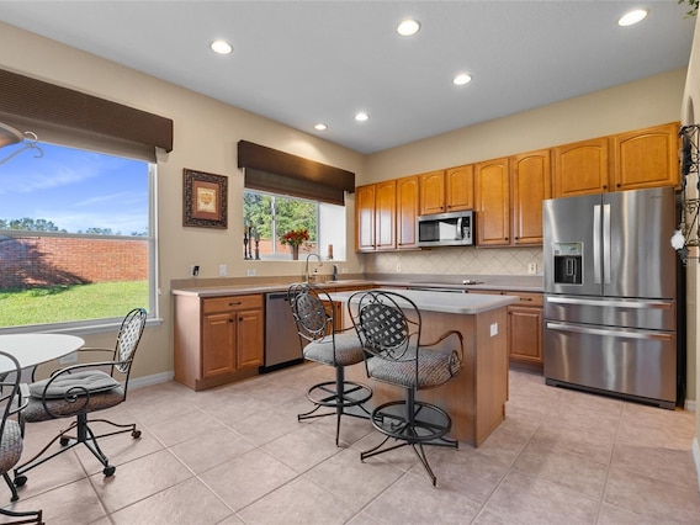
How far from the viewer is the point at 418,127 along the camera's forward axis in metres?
4.93

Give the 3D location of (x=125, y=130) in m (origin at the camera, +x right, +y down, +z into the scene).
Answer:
(-2.07, -1.22, 3.24)

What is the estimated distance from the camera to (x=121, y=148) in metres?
3.32

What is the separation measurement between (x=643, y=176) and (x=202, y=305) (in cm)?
430

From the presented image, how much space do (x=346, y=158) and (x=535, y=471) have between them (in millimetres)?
4737

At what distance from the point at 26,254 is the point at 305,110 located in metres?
3.12

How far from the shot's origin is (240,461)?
7.08 feet

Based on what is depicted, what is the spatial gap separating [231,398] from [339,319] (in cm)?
187

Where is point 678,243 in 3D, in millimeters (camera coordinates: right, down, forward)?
(1990, -117, 2310)

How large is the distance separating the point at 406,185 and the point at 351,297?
3138mm

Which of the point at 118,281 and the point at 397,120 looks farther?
the point at 397,120

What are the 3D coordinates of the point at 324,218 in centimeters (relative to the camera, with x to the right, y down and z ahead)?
(-42, -71, 586)

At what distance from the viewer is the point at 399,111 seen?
14.4 feet

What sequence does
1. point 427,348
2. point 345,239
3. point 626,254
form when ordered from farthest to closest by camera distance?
point 345,239 > point 626,254 > point 427,348

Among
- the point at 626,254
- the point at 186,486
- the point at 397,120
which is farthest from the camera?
the point at 397,120

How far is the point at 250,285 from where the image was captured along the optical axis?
14.2ft

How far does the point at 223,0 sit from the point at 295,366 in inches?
138

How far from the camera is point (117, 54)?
311 cm

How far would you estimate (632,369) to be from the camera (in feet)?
10.5

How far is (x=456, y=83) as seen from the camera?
374 cm

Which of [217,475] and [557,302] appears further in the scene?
[557,302]

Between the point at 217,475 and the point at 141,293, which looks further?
the point at 141,293

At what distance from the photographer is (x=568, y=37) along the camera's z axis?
303 centimetres
